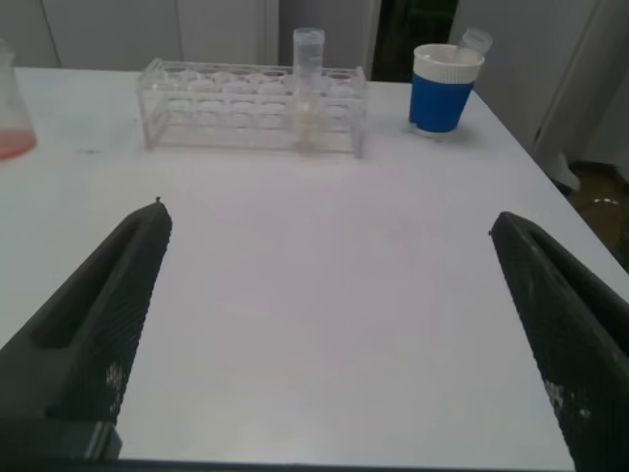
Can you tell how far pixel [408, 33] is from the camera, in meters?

2.642 m

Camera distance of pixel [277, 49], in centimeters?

107.0 cm

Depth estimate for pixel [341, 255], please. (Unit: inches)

13.4 in

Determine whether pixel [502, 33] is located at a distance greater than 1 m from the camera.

yep

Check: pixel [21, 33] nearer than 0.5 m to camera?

nope

